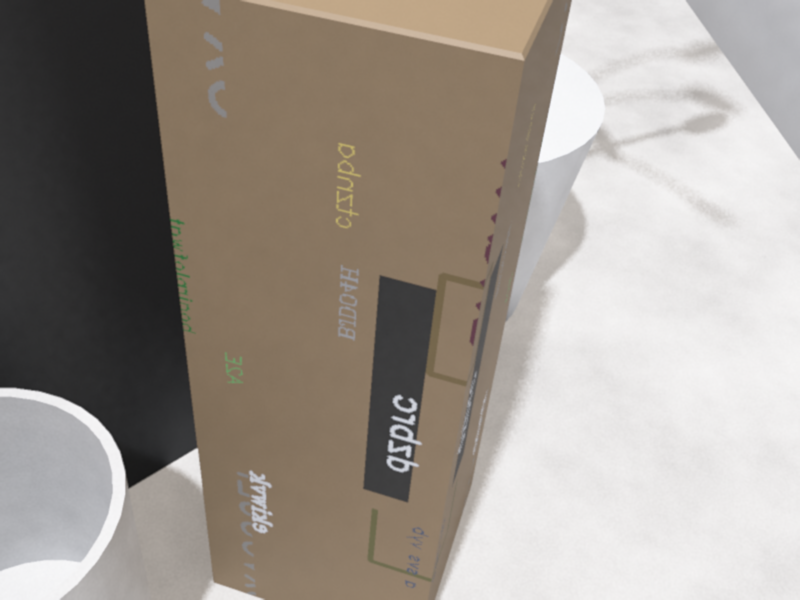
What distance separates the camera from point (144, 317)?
0.290 m

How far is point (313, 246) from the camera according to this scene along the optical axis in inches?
7.73

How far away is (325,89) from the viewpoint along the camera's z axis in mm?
170

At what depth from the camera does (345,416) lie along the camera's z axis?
0.229 m

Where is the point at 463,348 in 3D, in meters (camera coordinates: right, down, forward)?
(0.014, 0.011, 0.202)

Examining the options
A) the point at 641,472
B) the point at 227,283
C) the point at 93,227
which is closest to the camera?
the point at 227,283

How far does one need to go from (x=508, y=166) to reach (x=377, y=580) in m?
0.151

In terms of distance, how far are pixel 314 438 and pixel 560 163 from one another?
15.2 cm

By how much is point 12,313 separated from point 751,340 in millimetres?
315

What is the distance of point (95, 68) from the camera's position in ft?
0.755

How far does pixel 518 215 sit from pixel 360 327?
0.169 feet

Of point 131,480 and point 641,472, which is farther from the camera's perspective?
point 641,472

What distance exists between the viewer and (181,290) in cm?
21.8

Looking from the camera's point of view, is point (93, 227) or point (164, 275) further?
point (164, 275)

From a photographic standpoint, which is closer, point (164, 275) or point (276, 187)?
point (276, 187)

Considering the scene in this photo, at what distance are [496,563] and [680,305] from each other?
0.571 feet

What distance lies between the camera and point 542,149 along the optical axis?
332mm

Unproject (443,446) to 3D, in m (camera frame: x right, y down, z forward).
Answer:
(0.011, 0.036, 0.225)

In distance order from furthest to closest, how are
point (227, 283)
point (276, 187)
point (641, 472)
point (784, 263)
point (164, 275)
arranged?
point (784, 263) > point (641, 472) > point (164, 275) > point (227, 283) > point (276, 187)

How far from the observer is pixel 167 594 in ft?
0.992

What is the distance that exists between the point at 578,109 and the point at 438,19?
0.205 m

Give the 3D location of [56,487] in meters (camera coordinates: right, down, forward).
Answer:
(-0.104, 0.057, 0.277)

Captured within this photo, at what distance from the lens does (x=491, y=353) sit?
26.3 cm
